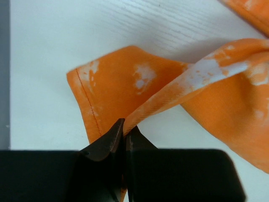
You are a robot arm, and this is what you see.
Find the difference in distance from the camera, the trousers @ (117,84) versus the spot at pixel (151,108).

about 4.6 centimetres

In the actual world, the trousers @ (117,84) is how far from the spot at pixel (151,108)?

about 6.1 centimetres

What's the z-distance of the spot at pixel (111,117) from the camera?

about 18.3 centimetres

